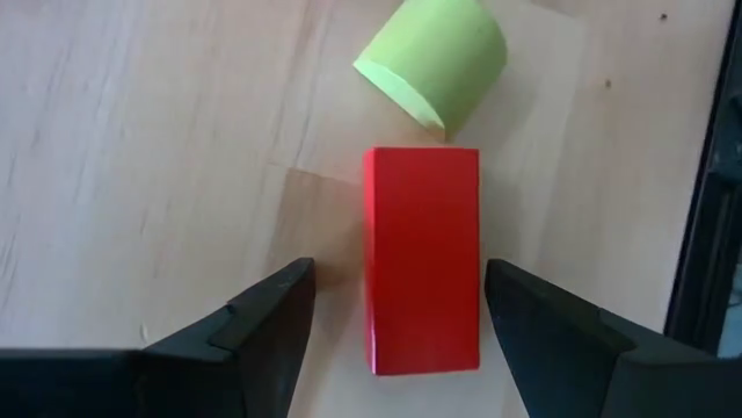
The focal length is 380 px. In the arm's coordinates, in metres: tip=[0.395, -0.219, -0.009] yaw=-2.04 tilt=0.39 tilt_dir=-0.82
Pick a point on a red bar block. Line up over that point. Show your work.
Red bar block: pixel (421, 180)
Spot straight below the gripper: (408, 278)
Error right in the picture ≈ -0.001 m
Error up in the picture ≈ 0.026 m
Picture right, in the arm's axes = (cos(yaw), sin(yaw)) = (cos(-2.04), sin(-2.04)) = (-0.452, -0.892)
Picture up, in the arm's axes = (-sin(yaw), cos(yaw)) = (0.892, -0.452)
Move = error right × picture right + error up × picture up = -0.001 × (-0.452, -0.892) + 0.026 × (0.892, -0.452) = (0.024, -0.011) m
Goal = tip + move = (0.395, -0.219) + (0.024, -0.011) = (0.419, -0.230) m
Length of the move = √(0.024² + (-0.011)²) = 0.026 m
Lined up before the move (within 0.02 m)? 0.026 ≥ 0.02, so no
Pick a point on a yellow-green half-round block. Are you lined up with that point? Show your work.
Yellow-green half-round block: pixel (434, 58)
Spot straight below the gripper: (408, 278)
Error right in the picture ≈ 0.004 m
Error up in the picture ≈ 0.058 m
Picture right, in the arm's axes = (cos(yaw), sin(yaw)) = (cos(-2.04), sin(-2.04)) = (-0.452, -0.892)
Picture up, in the arm's axes = (-sin(yaw), cos(yaw)) = (0.892, -0.452)
Move = error right × picture right + error up × picture up = 0.004 × (-0.452, -0.892) + 0.058 × (0.892, -0.452) = (0.050, -0.030) m
Goal = tip + move = (0.395, -0.219) + (0.050, -0.030) = (0.445, -0.249) m
Length of the move = √(0.050² + (-0.030)²) = 0.058 m
Lined up (within 0.02 m)? 0.058 ≥ 0.02, so no
